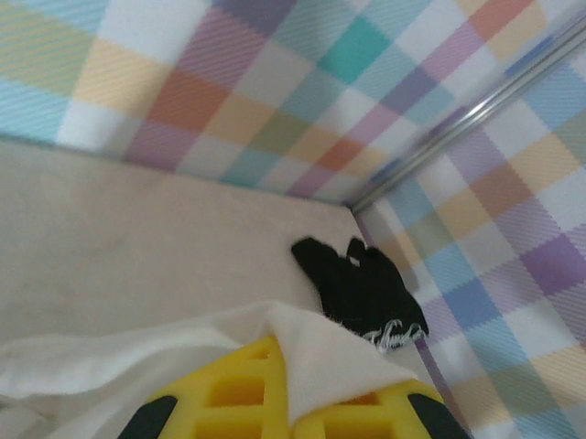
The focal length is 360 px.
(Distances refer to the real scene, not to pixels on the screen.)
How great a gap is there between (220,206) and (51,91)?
0.28 m

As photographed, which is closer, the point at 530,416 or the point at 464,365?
the point at 530,416

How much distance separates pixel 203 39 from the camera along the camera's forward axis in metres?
0.41

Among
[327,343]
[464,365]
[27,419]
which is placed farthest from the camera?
[464,365]

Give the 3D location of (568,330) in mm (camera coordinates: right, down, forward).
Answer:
(504, 198, 640)

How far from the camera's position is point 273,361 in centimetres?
7.6

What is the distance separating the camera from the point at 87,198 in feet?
1.46

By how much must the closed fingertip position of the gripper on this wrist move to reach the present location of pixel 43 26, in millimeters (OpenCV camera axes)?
(-236, -223, 250)

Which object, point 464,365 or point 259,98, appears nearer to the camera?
point 259,98

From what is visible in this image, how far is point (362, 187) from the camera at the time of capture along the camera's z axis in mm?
893

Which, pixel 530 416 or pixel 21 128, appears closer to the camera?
pixel 21 128

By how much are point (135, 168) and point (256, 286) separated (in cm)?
25.0

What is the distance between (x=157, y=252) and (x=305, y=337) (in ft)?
1.39

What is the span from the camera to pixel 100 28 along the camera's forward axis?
36.3 cm

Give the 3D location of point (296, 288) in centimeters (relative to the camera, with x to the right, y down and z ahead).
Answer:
(1.4, 11.4, 60.6)

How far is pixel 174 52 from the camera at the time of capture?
41.4cm

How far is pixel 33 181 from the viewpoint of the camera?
1.346 ft

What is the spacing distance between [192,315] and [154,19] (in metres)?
0.34

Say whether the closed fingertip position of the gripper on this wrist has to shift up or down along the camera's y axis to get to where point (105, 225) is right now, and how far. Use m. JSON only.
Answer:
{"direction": "up", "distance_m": 0.029}

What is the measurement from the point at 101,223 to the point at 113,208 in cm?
3.0

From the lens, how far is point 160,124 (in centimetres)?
49.7

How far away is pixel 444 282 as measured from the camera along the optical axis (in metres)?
0.80

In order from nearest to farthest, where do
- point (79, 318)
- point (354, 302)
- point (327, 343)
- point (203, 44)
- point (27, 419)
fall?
point (327, 343)
point (27, 419)
point (79, 318)
point (203, 44)
point (354, 302)

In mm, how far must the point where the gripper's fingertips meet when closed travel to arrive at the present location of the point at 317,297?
549

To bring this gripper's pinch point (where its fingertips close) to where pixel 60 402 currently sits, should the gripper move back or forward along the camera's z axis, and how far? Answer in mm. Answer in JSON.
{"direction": "forward", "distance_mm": 211}

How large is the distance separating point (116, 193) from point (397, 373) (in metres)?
0.48

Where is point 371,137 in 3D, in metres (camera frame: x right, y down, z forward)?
(0.167, -0.166, 0.719)
